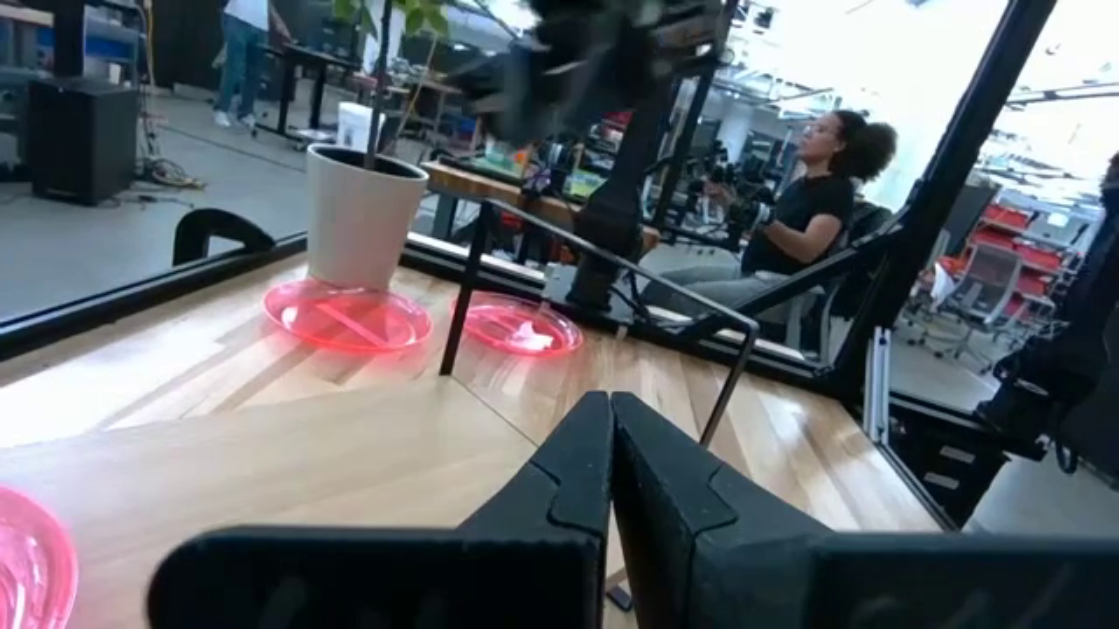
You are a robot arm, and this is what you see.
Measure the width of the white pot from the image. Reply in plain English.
The estimated width of the white pot is 10.2 centimeters.
